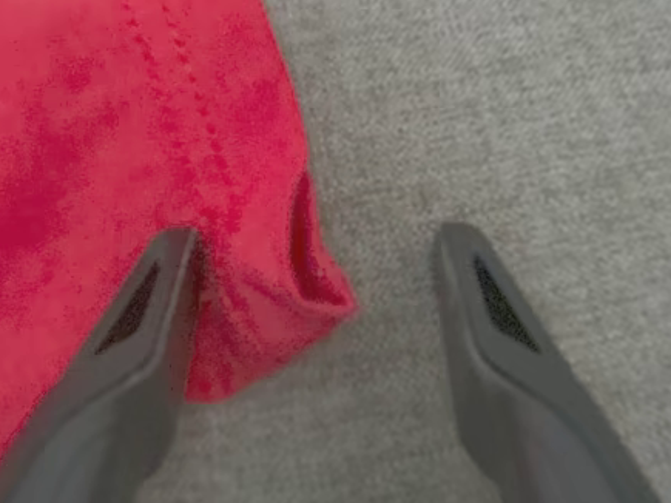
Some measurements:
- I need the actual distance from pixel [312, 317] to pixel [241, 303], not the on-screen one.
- 0.9 centimeters.
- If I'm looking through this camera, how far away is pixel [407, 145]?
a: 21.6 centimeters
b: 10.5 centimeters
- b: 10.5 centimeters
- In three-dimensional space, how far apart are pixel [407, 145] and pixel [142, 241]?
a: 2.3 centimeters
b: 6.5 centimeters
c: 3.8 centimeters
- c: 3.8 centimeters
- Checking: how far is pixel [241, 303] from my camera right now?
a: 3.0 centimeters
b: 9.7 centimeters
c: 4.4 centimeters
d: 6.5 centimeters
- b: 9.7 centimeters
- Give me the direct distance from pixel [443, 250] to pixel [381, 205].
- 1.2 centimeters.
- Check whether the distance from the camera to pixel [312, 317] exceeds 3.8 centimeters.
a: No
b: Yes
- b: Yes
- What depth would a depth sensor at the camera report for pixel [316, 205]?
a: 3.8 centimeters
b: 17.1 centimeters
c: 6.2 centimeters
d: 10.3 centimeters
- d: 10.3 centimeters
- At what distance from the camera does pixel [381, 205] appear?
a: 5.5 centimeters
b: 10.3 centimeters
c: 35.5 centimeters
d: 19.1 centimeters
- b: 10.3 centimeters
